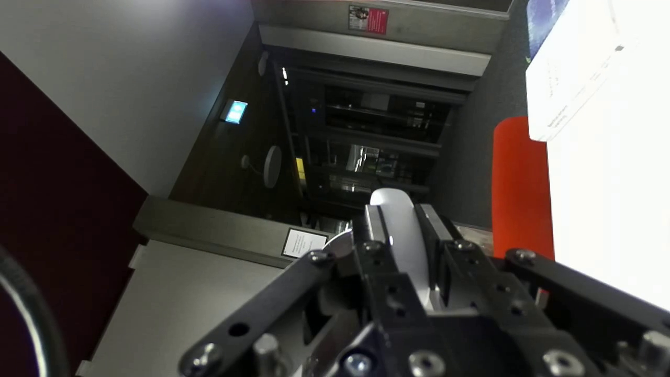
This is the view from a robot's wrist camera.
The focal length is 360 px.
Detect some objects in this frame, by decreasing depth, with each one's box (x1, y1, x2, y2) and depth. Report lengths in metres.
- round white lamp: [241, 146, 282, 188]; 4.271 m
- red poster: [349, 5, 388, 35]; 3.800 m
- white paper sign: [282, 229, 327, 258]; 2.680 m
- red chair: [492, 117, 554, 260]; 0.787 m
- white box: [526, 0, 632, 141]; 0.570 m

